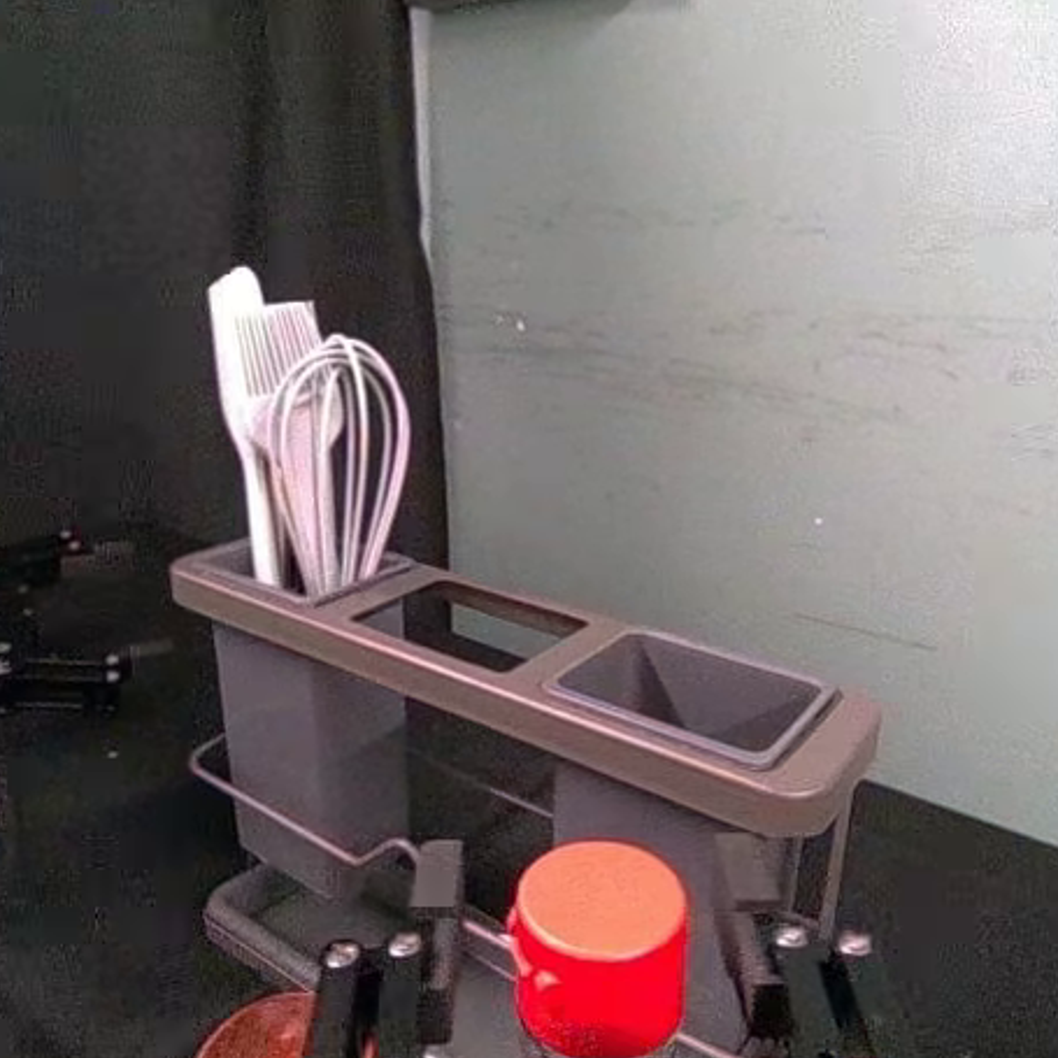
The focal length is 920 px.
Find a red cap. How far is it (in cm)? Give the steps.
Position in the image: (598, 924)
Edges: (515, 951), (684, 951)
Span in the image = 684 - 515 = 169 px
Real span ≈ 2.7 cm
Depth = focal length × real span / span in the image = 920 × 2.7 / 169 = 14.7 cm
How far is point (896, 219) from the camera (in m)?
0.679
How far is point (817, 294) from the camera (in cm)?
72.8
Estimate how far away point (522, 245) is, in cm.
88.6
